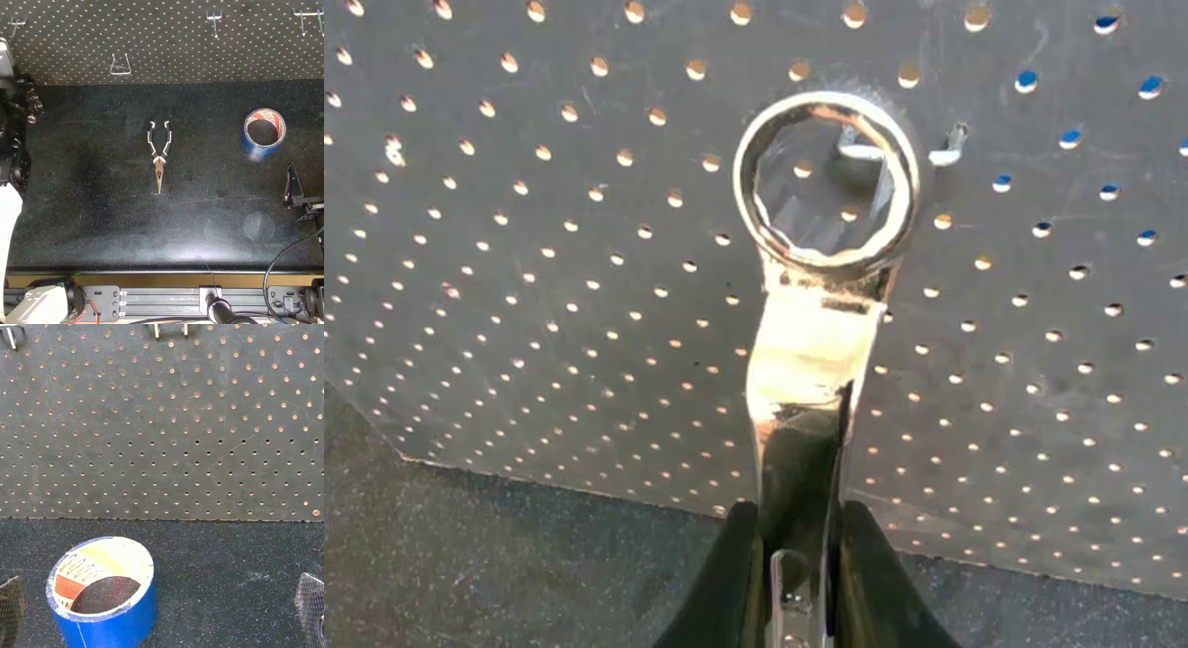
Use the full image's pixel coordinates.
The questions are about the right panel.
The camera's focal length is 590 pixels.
Out of the hook near (951, 148) and pixel (391, 243), closest to the camera is the hook near (951, 148).
Pixel (1155, 468) has a depth from the camera of 8.2 in.
Depth comparison of pixel (462, 598) and pixel (499, 238): the farther is pixel (462, 598).
The distance between the lens and pixel (986, 164) is 5.6 in.
In camera coordinates, pixel (1179, 179) has a depth of 5.2 in.
